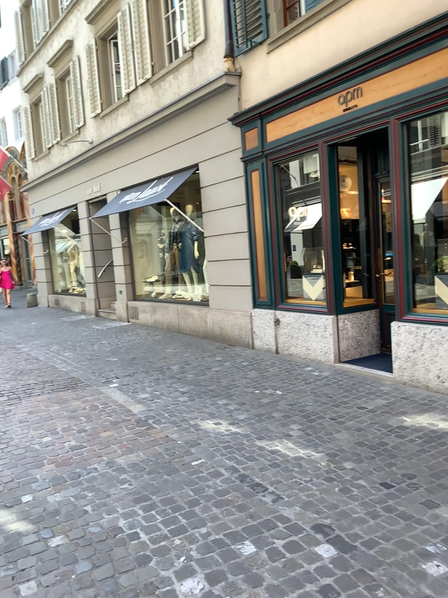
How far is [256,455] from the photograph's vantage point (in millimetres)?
3752

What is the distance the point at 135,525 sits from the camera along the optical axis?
2848 mm

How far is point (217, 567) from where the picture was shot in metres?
2.46

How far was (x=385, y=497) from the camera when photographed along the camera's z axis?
3.06 meters

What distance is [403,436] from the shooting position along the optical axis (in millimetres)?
3943

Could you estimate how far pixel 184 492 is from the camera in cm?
321

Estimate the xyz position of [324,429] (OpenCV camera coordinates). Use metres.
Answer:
(0.84, 1.11, 4.19)

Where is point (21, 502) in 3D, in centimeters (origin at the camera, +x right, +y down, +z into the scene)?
(-133, 133, 324)

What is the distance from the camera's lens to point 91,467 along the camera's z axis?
3.67 meters

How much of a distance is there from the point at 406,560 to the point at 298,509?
675 millimetres

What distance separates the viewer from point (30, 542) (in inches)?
109

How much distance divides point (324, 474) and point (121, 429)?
1.91m

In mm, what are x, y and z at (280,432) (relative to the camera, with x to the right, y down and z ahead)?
(463, 1134, 4191)

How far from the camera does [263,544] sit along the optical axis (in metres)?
2.62
